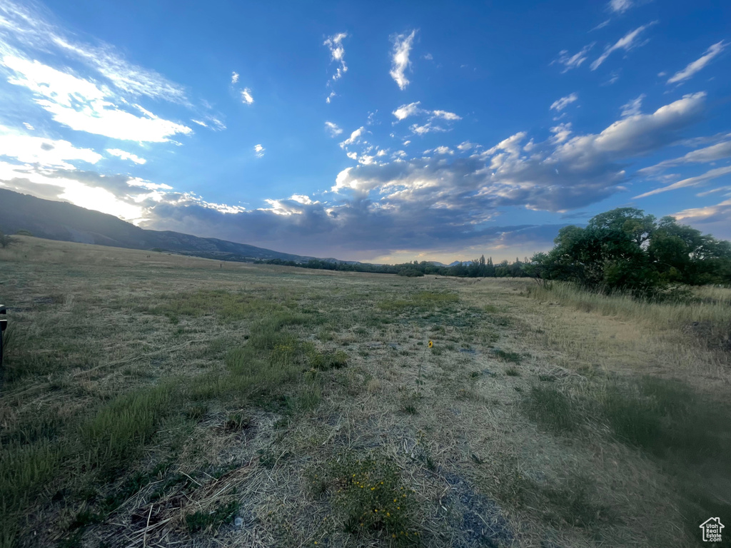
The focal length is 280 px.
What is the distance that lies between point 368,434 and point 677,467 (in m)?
3.61

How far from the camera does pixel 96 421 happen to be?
3590 millimetres

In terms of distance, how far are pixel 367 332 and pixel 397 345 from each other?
70.8 inches

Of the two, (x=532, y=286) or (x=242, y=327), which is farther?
(x=532, y=286)

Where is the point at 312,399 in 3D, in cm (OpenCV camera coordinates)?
(-92, 218, 480)

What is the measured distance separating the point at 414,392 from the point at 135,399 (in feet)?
15.2

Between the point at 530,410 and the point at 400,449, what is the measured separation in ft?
8.23

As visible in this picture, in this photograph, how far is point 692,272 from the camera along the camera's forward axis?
13.7 metres

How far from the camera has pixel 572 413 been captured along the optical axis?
4.39 metres

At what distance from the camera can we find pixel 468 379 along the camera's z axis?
614 cm

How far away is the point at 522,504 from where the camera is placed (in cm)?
283

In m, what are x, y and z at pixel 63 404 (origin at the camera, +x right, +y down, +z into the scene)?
(-4.68, 2.02, 4.30)

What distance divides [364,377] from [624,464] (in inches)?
163

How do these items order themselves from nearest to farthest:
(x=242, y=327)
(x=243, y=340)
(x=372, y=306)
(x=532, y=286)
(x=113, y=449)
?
1. (x=113, y=449)
2. (x=243, y=340)
3. (x=242, y=327)
4. (x=372, y=306)
5. (x=532, y=286)

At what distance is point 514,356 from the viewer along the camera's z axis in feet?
24.9

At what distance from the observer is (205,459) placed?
339 centimetres

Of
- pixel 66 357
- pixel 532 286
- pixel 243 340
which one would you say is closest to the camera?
pixel 66 357

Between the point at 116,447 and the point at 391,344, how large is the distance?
6.82 metres

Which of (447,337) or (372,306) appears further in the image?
(372,306)

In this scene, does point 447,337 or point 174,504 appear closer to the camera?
point 174,504

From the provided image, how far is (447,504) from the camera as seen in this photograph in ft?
9.39

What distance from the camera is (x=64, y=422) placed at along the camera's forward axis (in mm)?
3850

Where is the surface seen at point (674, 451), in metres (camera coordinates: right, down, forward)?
(3.77, 2.16, 3.38)
